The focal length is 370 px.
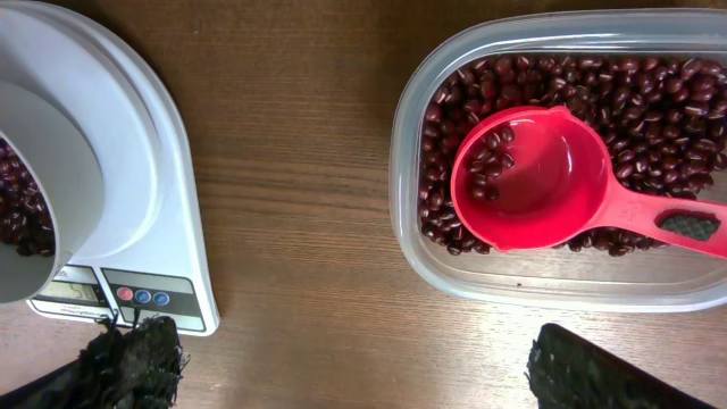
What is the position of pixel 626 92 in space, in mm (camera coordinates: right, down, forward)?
(118, -49, 162)

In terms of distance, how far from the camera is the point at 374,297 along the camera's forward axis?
26.7 centimetres

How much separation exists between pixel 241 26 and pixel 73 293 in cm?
23.5

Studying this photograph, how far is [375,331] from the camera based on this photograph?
0.917 ft

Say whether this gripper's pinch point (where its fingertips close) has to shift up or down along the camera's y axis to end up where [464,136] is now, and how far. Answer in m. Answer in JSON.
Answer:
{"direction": "up", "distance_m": 0.063}

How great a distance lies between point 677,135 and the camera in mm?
166

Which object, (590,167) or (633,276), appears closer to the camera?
(590,167)

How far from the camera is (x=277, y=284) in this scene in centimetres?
27.2

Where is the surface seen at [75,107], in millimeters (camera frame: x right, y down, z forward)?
(-148, -50, 190)

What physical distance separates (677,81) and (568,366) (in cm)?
14.5

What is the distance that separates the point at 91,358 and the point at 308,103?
0.174 metres

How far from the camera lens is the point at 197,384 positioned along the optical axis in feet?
1.077

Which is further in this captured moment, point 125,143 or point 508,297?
point 125,143

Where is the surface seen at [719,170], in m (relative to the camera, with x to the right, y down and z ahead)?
(0.164, -0.015, 0.166)

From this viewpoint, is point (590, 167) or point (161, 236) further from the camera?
point (161, 236)

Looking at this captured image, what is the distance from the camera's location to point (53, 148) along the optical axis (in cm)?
16.9

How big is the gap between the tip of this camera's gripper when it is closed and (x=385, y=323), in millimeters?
189

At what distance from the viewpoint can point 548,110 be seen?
0.450 feet

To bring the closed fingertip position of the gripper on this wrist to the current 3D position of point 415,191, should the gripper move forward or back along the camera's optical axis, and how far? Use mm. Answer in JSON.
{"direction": "forward", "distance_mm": 61}

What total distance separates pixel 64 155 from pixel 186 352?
0.205m

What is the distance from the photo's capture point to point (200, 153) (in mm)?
237

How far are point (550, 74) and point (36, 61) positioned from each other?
244 millimetres

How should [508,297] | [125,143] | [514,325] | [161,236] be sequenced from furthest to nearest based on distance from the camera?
[514,325], [161,236], [125,143], [508,297]

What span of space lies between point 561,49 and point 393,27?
0.093m

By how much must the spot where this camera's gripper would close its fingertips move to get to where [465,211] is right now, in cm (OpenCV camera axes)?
(4.5, -3.1, 6.2)

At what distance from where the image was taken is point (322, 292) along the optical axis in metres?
0.270

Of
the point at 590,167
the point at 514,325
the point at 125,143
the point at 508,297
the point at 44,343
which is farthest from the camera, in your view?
the point at 44,343
